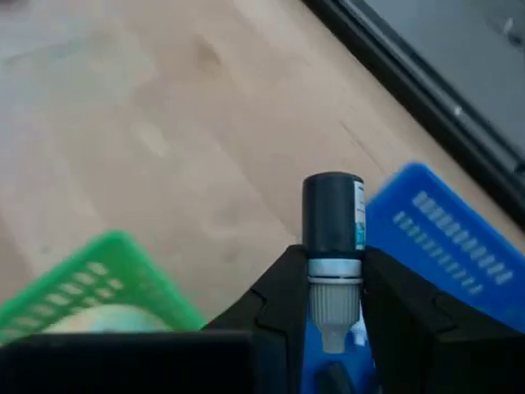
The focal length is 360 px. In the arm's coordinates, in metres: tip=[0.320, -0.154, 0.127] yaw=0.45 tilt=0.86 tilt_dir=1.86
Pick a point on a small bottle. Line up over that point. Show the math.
Small bottle: pixel (333, 243)
Where the gripper would land: (331, 259)
Offset right in the image: about -0.004 m
Offset up in the image: about 0.000 m
Image right, in the arm's axes = (cos(yaw), sin(yaw)) = (cos(0.45), sin(0.45)) = (0.900, 0.435)
Image up, in the arm's axes = (-sin(yaw), cos(yaw)) = (-0.435, 0.900)
Move = offset right * image right + offset up * image up = -0.004 * (0.900, 0.435) + 0.000 * (-0.435, 0.900) = (-0.004, -0.002) m
Goal = tip + move = (0.320, -0.154) + (-0.004, -0.002) = (0.316, -0.156) m
Distance to move = sqrt((-0.004)^2 + (-0.002)^2) = 0.004 m
Lined up already (within 0.02 m)? 0.004 < 0.02, so yes
